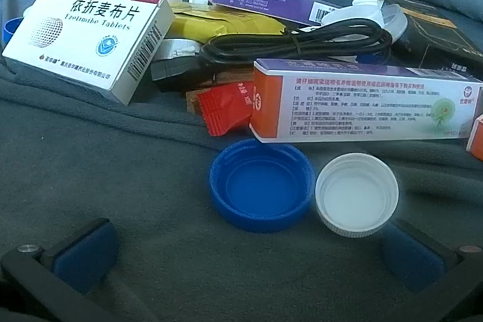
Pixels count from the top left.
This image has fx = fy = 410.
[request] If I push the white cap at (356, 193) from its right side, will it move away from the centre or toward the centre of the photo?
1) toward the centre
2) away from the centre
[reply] 1
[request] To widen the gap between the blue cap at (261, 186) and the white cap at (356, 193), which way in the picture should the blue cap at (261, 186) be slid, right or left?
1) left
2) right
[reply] 1
